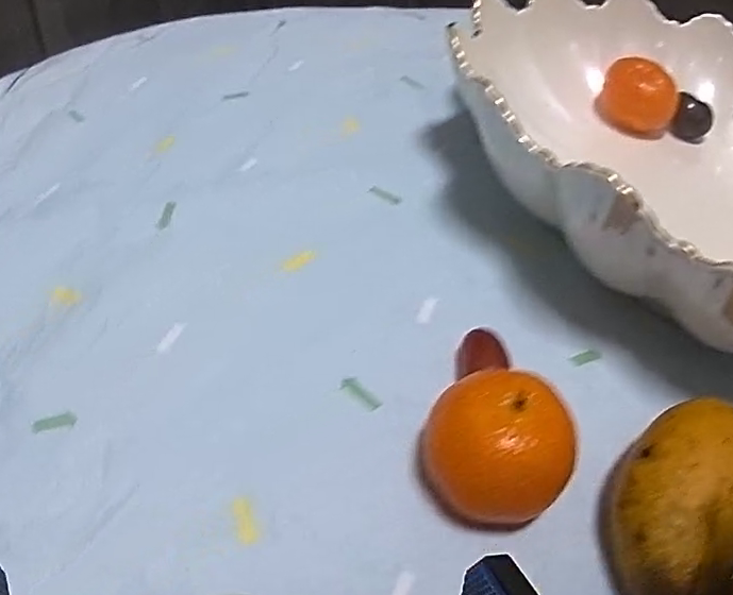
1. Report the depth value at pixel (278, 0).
Approx. 22.8 inches.
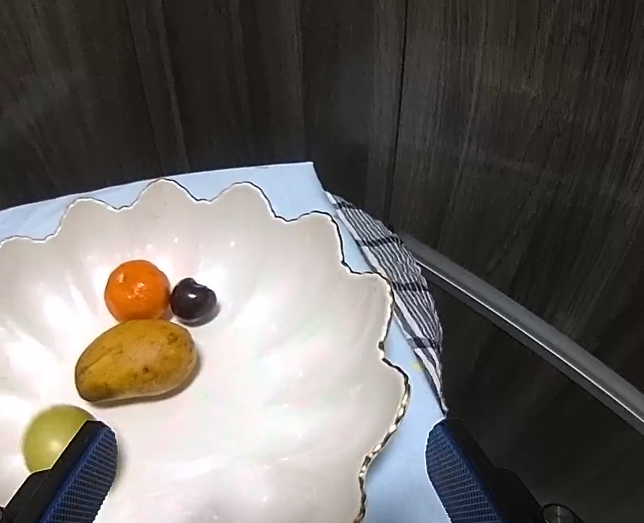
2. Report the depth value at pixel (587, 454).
Approx. 14.5 inches.
